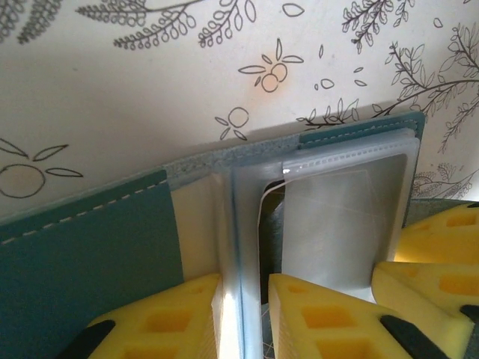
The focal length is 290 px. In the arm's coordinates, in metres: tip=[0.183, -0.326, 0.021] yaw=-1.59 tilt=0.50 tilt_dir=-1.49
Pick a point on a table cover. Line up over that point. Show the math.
Table cover: at (150, 98)
Going straight down, the gripper lands at: (247, 286)
Offset right in the picture ≈ -0.021 m
Offset up in the picture ≈ 0.061 m
Picture right, in the arm's axes = (cos(yaw), sin(yaw)) = (cos(-1.59), sin(-1.59)) = (-0.019, -1.000)
Picture up, in the arm's axes = (-sin(yaw), cos(yaw)) = (1.000, -0.019)
Move = offset right × picture right + offset up × picture up = -0.021 × (-0.019, -1.000) + 0.061 × (1.000, -0.019) = (0.061, 0.020) m
Goal = tip + move = (0.183, -0.326) + (0.061, 0.020) = (0.244, -0.306) m
Length of the move = √(0.061² + 0.020²) = 0.064 m
Lined up to begin with (within 0.02 m)? 0.064 ≥ 0.02, so no
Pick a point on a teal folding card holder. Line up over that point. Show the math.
Teal folding card holder: at (83, 255)
Going straight down, the gripper lands at: (247, 286)
Offset right in the picture ≈ -0.042 m
Offset up in the picture ≈ 0.029 m
Picture right, in the arm's axes = (cos(yaw), sin(yaw)) = (cos(-1.59), sin(-1.59)) = (-0.019, -1.000)
Picture up, in the arm's axes = (-sin(yaw), cos(yaw)) = (1.000, -0.019)
Move = offset right × picture right + offset up × picture up = -0.042 × (-0.019, -1.000) + 0.029 × (1.000, -0.019) = (0.030, 0.041) m
Goal = tip + move = (0.183, -0.326) + (0.030, 0.041) = (0.213, -0.285) m
Length of the move = √(0.030² + 0.041²) = 0.051 m
Lined up to begin with (within 0.02 m)? 0.051 ≥ 0.02, so no
